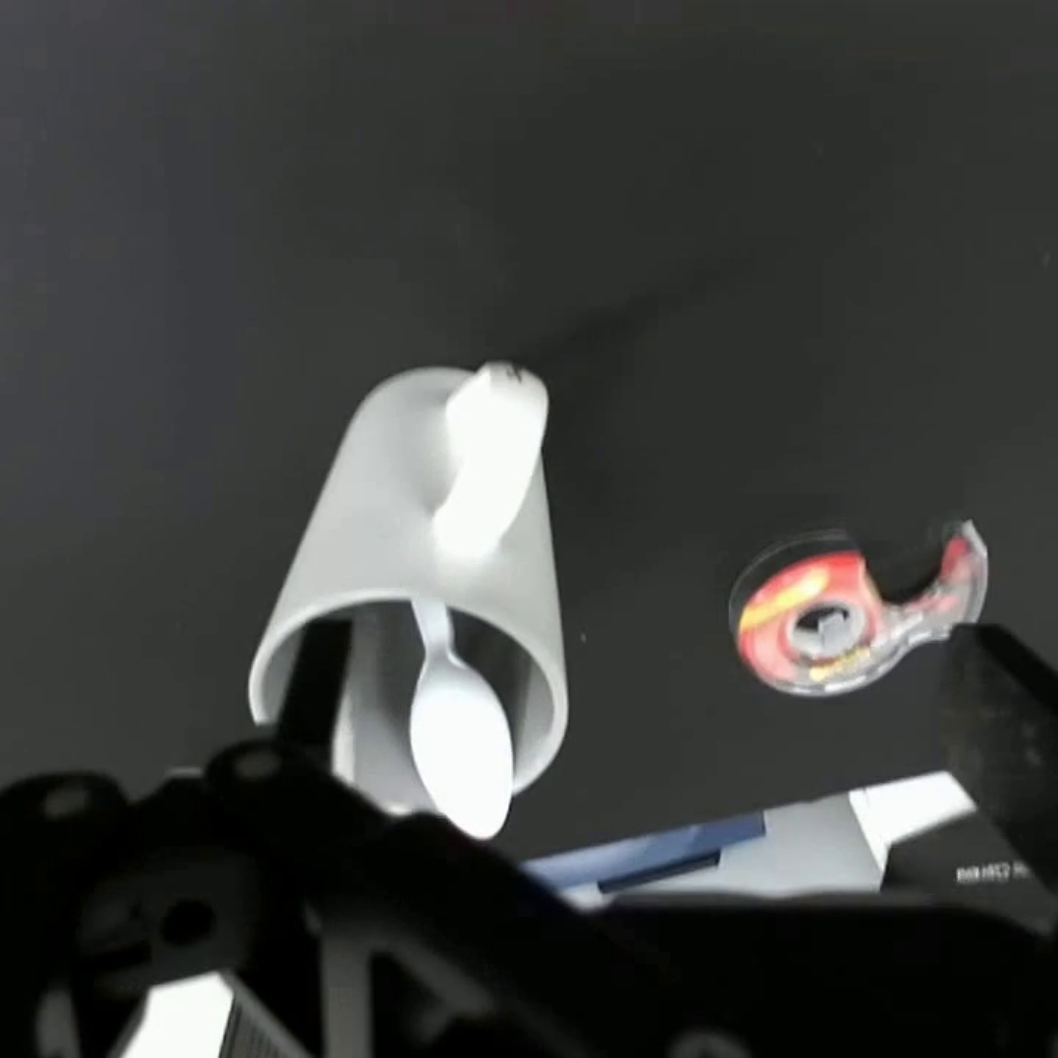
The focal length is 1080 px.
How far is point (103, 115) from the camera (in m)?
0.33
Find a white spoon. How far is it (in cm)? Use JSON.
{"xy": [456, 729], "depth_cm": 28.6}
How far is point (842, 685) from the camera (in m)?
0.42
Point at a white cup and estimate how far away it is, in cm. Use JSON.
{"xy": [429, 519], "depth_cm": 28.7}
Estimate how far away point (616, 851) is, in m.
0.87
